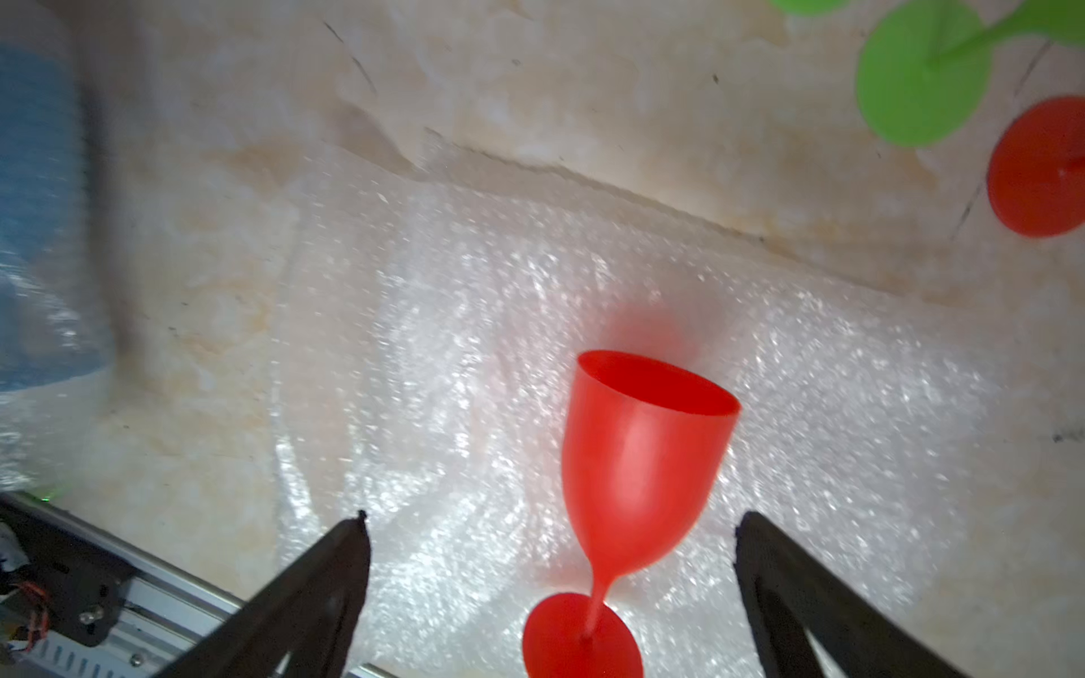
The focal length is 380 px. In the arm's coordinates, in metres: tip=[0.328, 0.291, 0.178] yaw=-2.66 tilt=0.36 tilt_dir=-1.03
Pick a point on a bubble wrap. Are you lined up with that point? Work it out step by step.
Bubble wrap: pixel (454, 286)
Spot straight below the gripper: (553, 385)
Gap right in the image ≈ -0.066 m
Gap up in the image ≈ 0.062 m
Image right, in the arm's axes = (cos(yaw), sin(yaw)) = (cos(-2.66), sin(-2.66)) = (-0.886, -0.463)
Image up, in the arm's axes = (-sin(yaw), cos(yaw)) = (0.463, -0.886)
Move = gap right · image right + gap up · image up = -0.066 · (-0.886, -0.463) + 0.062 · (0.463, -0.886) = (0.087, -0.024) m
Goal = tip + move = (0.328, 0.291) + (0.087, -0.024) = (0.415, 0.267) m
Distance to move = √(0.087² + (-0.024)²) = 0.090 m
Lined up (within 0.02 m)? 0.090 ≥ 0.02, so no
